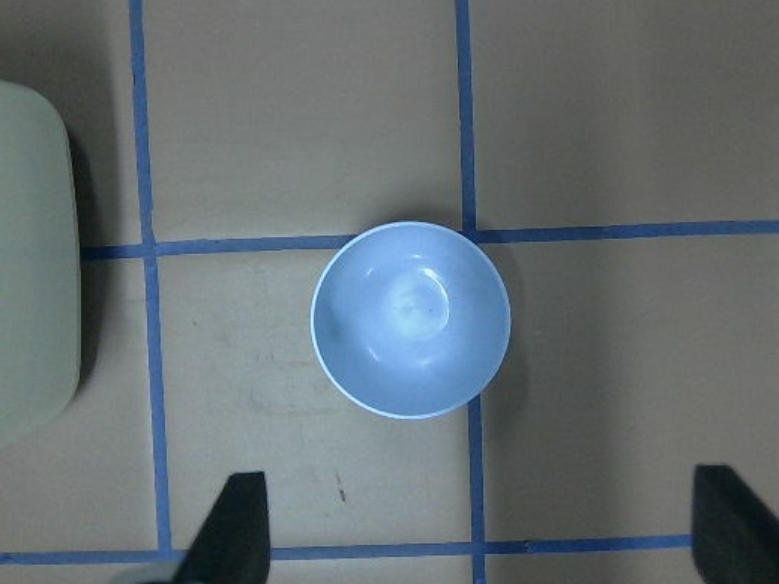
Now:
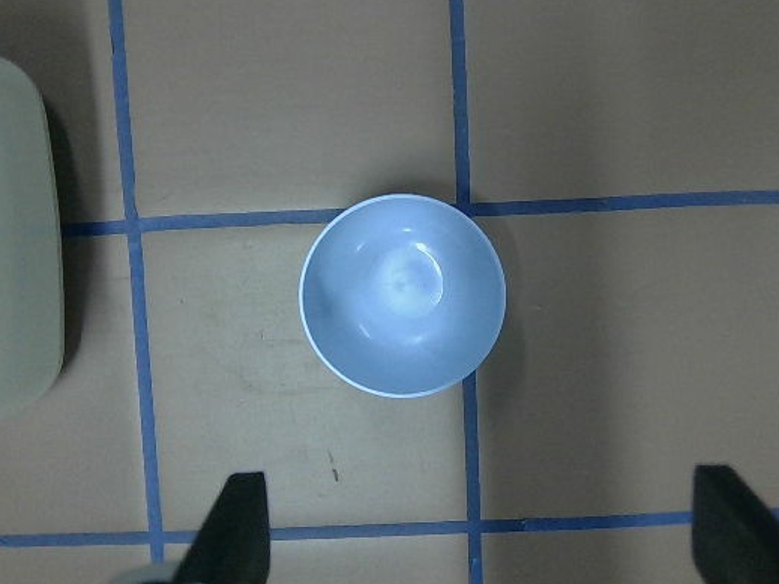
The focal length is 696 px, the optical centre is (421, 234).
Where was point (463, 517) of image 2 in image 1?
[467, 538]
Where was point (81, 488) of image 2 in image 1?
[93, 507]
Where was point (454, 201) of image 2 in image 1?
[460, 229]
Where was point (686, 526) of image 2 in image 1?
[687, 548]
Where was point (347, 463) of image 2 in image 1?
[354, 484]
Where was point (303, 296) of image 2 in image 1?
[314, 319]
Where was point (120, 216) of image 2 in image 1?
[138, 241]
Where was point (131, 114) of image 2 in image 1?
[150, 143]
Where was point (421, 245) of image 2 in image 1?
[428, 270]
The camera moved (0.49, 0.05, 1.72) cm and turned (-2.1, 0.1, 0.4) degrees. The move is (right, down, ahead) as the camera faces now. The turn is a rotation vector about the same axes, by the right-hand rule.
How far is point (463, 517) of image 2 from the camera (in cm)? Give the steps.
Same point in image 1: (467, 538)
Lens distortion: small
Without the rotation = (467, 538) rotated by (2.1, -0.1, -0.4) degrees = (467, 508)
Disparity in y = 508 - 517 = -9 px, too small to triangulate
Depth ~ 52.7 cm
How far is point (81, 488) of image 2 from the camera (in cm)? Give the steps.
Same point in image 1: (93, 507)
Lens distortion: small
Without the rotation = (93, 507) rotated by (2.1, -0.1, -0.4) degrees = (98, 480)
Disparity in x = 98 - 81 = 17 px
Pixels from centre = 98 - 421 = -323 px
Depth = (focal length * move right - pixels from centre * move ahead) / disparity = (696 * 0.49 - (-323) * 1.72) / 17 = (341.04 - (-555.56)) / 17 = 896.6 / 17 = 52.7 cm
